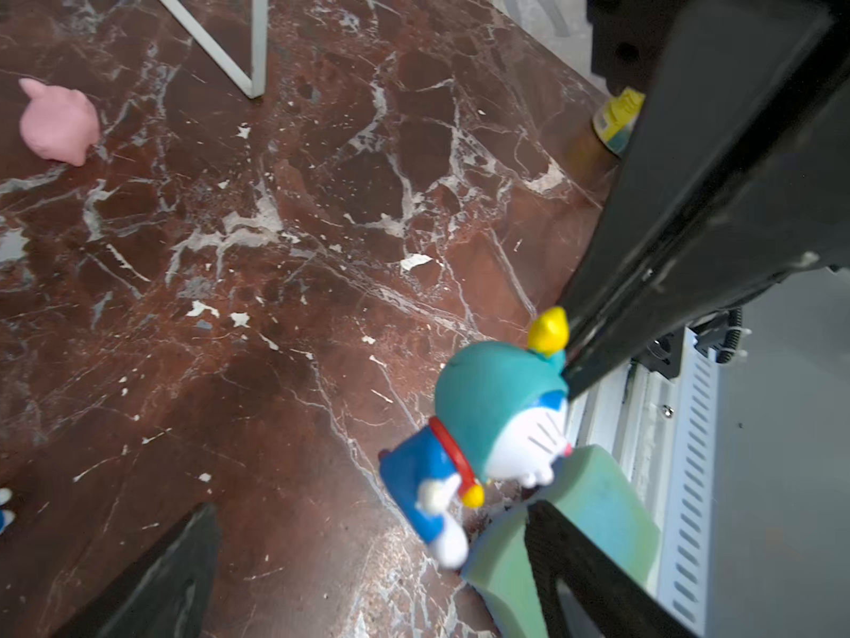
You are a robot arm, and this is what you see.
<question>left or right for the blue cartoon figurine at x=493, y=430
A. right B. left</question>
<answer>A.</answer>
